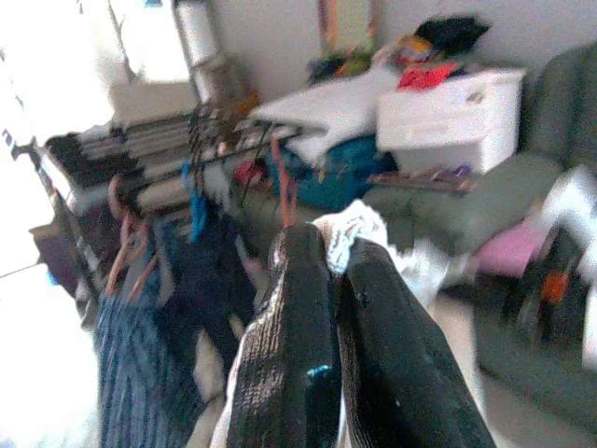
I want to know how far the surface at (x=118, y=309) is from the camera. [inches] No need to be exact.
24 in.
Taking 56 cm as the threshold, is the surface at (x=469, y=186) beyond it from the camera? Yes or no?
Yes.
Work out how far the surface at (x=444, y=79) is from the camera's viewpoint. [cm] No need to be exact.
116 cm.
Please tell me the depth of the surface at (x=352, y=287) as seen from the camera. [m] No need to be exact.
0.07 m.
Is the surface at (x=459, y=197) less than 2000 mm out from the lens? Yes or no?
Yes.
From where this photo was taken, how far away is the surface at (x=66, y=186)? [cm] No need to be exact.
70 cm.
